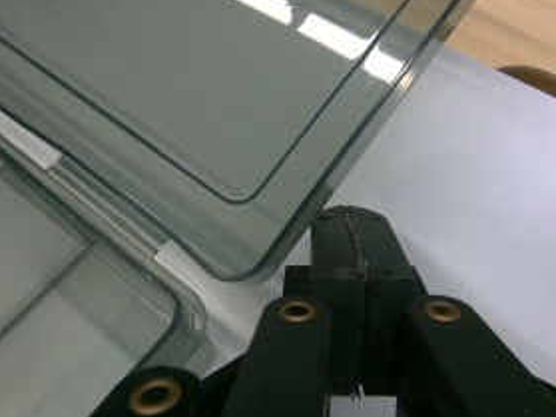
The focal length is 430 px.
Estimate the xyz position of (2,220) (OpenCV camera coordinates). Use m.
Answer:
(-0.077, 0.003, 0.127)

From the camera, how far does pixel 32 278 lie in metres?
0.119

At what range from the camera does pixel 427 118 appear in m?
0.137

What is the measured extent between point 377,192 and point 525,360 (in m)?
0.058

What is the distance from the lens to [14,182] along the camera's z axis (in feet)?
0.436

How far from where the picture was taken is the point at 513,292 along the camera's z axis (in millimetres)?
110

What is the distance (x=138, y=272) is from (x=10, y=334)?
0.110ft

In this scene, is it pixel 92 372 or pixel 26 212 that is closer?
pixel 92 372

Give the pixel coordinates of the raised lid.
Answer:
(186,88)

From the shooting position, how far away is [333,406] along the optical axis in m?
0.099

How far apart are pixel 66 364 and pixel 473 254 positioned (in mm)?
108

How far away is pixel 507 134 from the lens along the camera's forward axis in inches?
5.21

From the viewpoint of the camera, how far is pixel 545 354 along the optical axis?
0.337ft

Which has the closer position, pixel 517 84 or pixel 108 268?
pixel 108 268

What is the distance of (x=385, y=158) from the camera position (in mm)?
132

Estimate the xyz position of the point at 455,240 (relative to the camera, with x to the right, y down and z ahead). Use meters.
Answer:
(0.050, 0.009, 0.118)

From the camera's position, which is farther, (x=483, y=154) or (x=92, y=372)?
(x=483, y=154)

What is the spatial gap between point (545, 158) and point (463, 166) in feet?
0.085
